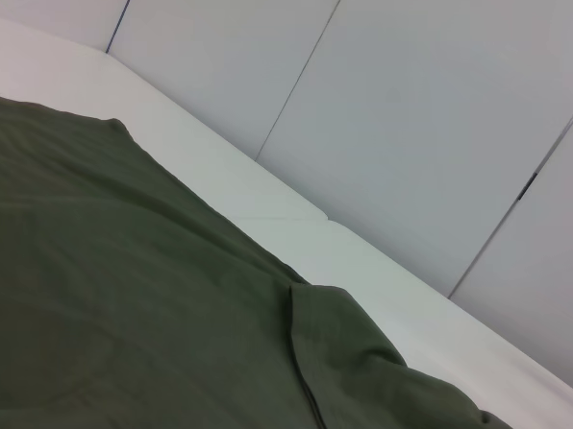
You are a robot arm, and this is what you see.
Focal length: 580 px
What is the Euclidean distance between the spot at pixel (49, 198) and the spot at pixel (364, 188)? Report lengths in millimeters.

That's roughly 550 millimeters.

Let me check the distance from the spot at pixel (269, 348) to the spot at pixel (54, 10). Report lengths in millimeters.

roughly 831 millimeters

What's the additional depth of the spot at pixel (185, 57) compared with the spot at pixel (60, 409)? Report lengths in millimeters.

The spot at pixel (185, 57) is farther by 788 millimeters.

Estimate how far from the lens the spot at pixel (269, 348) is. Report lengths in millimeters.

It's 422 millimeters away.

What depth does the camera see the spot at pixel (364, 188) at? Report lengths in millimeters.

It's 915 millimeters away.

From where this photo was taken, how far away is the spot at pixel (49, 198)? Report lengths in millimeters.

That's 459 millimeters.

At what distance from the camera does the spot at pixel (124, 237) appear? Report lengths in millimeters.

About 463 millimeters.

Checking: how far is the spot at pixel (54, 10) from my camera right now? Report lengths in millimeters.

About 1006 millimeters.

